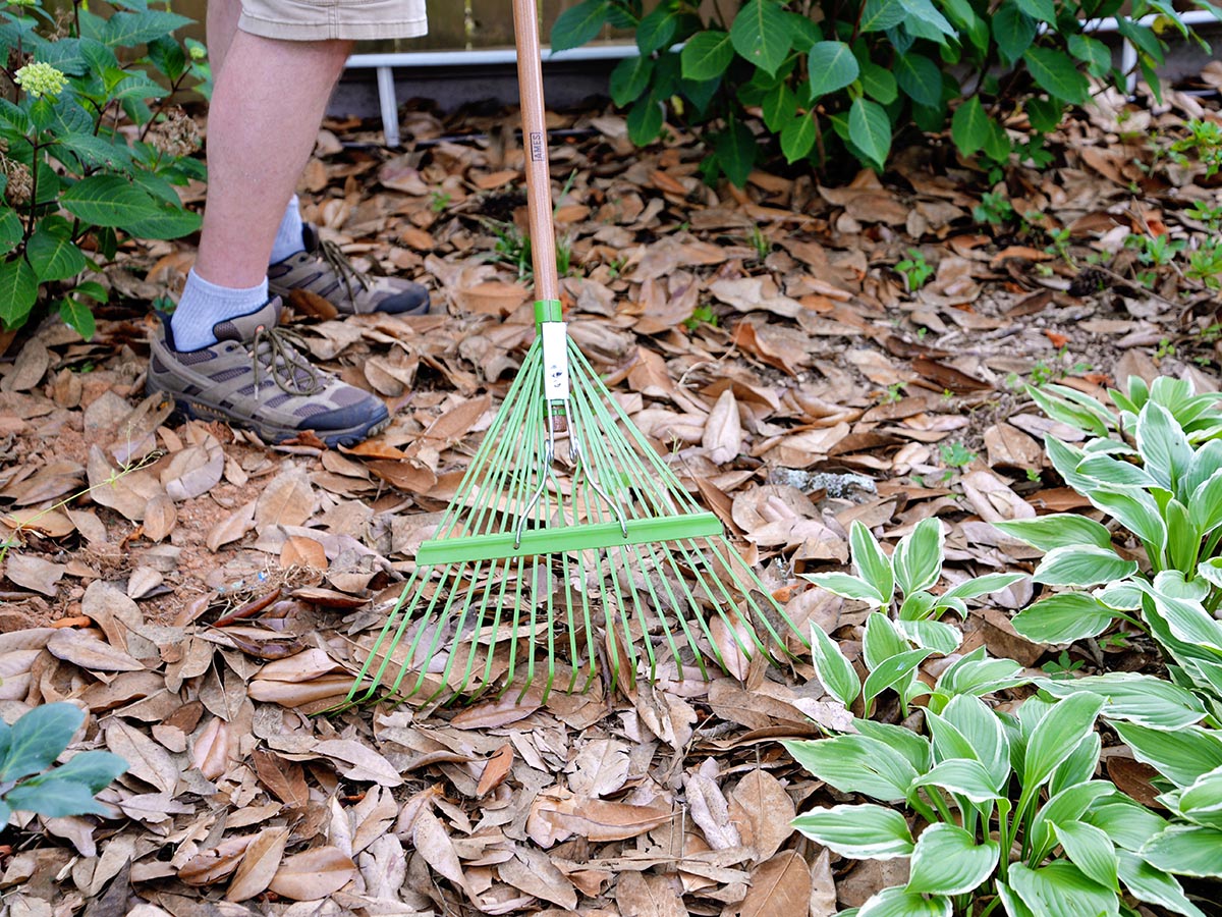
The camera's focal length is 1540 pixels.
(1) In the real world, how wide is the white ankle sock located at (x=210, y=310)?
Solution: 0.09 m
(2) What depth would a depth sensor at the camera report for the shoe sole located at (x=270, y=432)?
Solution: 1.80 m
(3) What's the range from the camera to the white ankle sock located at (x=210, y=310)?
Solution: 1.78 m
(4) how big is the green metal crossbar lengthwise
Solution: 0.30 m
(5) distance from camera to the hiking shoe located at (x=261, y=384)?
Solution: 1.80 m
